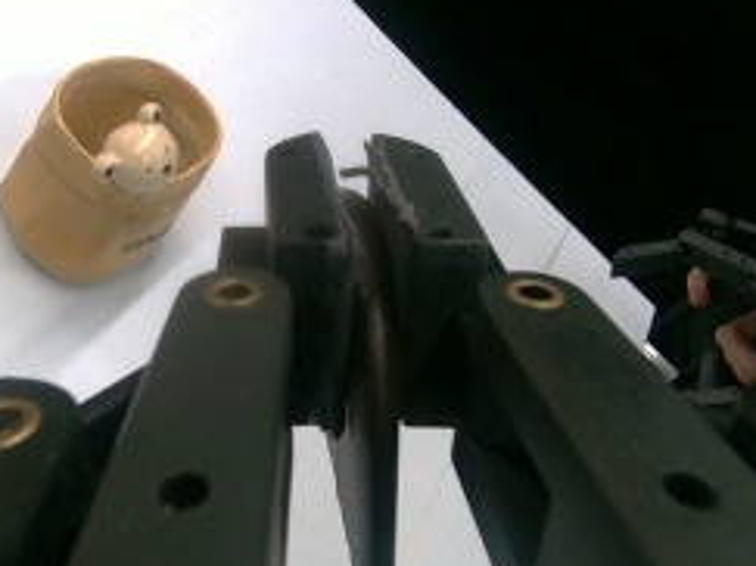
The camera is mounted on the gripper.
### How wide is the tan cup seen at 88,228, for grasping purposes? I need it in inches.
Approximately 2.6 in

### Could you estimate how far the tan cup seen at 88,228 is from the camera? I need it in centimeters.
Approximately 28.4 cm

